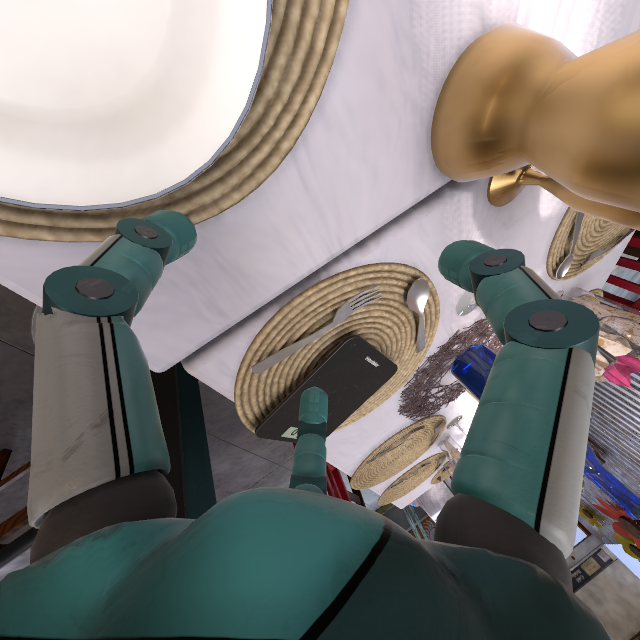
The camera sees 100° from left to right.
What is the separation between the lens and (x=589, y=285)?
2.393 ft

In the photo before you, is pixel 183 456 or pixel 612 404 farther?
pixel 612 404

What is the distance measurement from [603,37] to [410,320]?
378 millimetres

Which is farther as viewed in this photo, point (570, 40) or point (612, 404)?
point (612, 404)

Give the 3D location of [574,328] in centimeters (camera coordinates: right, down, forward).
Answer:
(6.0, 0.2, 6.2)

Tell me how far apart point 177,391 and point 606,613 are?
6.111 meters

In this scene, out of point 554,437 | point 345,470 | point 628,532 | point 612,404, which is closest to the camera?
point 554,437

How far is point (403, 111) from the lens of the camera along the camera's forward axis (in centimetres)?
24.0

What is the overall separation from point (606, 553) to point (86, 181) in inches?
255.42

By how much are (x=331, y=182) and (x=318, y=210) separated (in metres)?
0.027

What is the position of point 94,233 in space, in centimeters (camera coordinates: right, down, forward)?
(-16.2, -6.2, 19.0)

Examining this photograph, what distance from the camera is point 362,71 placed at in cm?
20.9

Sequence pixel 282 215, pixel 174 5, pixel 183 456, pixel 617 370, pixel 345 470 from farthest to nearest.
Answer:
pixel 345 470
pixel 183 456
pixel 617 370
pixel 282 215
pixel 174 5

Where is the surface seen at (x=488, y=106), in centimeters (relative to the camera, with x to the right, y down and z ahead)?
(14.1, -17.8, 22.1)

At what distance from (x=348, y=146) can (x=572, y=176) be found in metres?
0.172

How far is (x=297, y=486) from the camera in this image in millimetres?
127

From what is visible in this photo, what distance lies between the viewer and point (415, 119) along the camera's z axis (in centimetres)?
25.0

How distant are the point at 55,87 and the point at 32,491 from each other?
0.208 metres

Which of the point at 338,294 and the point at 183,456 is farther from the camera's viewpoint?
the point at 183,456

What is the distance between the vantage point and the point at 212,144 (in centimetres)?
17.7

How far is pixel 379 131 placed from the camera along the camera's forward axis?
0.792 ft

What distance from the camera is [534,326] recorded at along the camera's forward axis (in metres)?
0.067

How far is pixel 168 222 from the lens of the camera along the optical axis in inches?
4.06
